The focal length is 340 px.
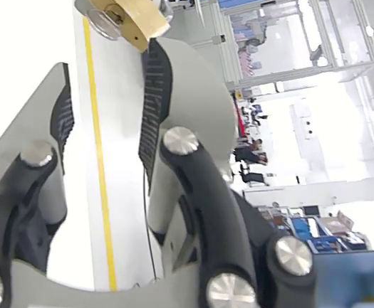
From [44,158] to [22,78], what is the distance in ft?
1.244

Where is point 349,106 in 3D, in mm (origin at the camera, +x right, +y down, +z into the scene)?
(2737, -854, 6457)

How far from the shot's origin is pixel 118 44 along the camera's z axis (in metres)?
2.732

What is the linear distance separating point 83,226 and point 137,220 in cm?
221.6

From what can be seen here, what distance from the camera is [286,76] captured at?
307.9 centimetres

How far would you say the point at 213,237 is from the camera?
0.247 feet

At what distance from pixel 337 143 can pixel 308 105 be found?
0.763m

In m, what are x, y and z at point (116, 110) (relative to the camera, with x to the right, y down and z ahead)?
(-0.487, -0.319, 2.559)

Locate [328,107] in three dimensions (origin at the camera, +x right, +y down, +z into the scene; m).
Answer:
(2.400, -0.838, 6.477)

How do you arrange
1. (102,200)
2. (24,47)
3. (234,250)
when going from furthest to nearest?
(102,200), (24,47), (234,250)

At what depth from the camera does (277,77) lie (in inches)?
121.07

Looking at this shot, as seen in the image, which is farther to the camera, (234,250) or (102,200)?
(102,200)

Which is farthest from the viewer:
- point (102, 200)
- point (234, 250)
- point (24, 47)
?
point (102, 200)

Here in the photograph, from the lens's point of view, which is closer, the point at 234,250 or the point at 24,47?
the point at 234,250

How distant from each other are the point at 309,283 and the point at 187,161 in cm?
3.2

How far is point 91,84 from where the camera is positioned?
2.166m

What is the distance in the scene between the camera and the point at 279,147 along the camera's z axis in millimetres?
6647

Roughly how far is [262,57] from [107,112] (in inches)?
65.48

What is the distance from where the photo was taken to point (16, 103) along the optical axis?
1.289 ft

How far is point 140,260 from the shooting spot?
269.9cm

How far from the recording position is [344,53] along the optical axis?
2960 mm

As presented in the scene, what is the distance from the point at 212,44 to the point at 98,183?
1728 millimetres
